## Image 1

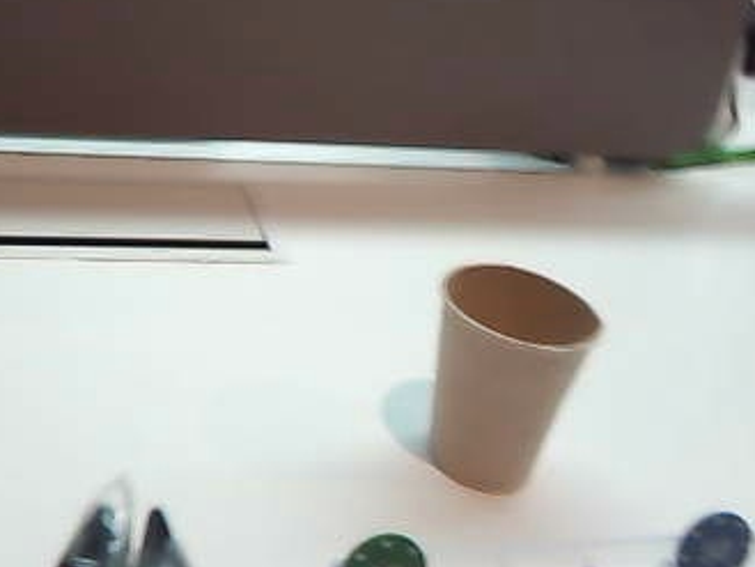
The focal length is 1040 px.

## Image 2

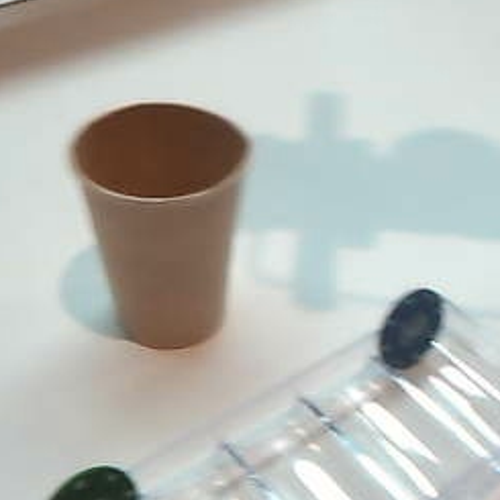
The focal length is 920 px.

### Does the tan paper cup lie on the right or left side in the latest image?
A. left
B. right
A

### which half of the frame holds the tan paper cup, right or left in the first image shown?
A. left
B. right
B

